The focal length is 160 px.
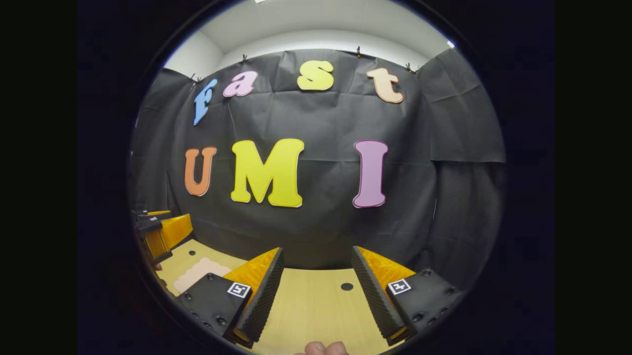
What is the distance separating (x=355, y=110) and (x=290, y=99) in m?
0.295

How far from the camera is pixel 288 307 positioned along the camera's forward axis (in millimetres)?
397

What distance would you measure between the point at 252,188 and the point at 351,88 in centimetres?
68.9

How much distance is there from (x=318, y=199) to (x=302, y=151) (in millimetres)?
230

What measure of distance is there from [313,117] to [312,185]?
1.068 ft

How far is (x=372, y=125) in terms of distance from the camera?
658mm

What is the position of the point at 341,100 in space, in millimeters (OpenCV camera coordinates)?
(112, -396, 657)

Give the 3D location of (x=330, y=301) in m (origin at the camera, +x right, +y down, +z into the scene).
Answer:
(0.056, 0.527, 0.442)

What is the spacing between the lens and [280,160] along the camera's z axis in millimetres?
663

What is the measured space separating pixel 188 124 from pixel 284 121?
56.3cm

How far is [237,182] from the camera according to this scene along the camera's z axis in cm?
67.3

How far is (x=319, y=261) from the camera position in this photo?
67.9 cm

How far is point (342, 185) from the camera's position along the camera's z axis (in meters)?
0.649

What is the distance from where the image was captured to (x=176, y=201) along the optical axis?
0.673 meters

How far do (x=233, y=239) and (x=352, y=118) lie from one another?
86.5 centimetres

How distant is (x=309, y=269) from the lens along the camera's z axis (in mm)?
684

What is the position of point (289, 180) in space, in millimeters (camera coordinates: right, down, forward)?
(-108, 12, 663)

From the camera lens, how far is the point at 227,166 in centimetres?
69.0
